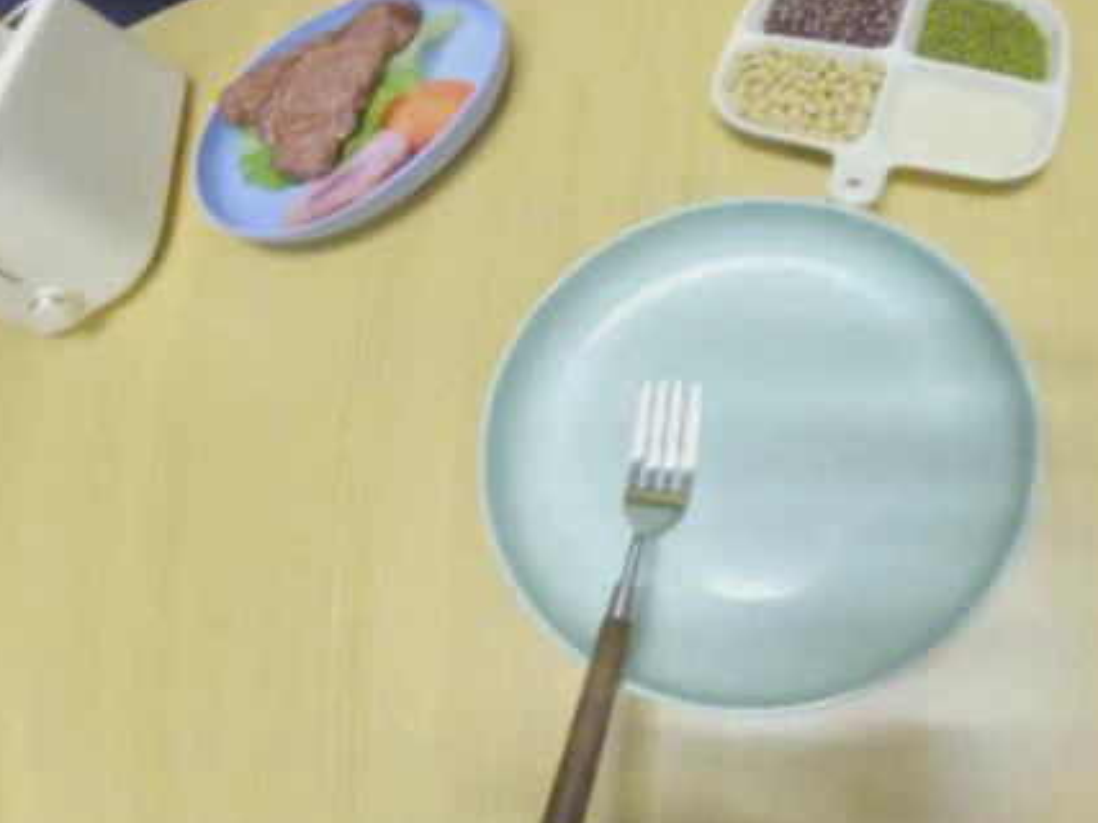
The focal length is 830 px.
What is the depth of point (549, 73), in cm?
37.9
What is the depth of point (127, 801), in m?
0.35
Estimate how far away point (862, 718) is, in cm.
28.3
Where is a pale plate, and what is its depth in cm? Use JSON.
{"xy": [783, 302], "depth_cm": 31.5}
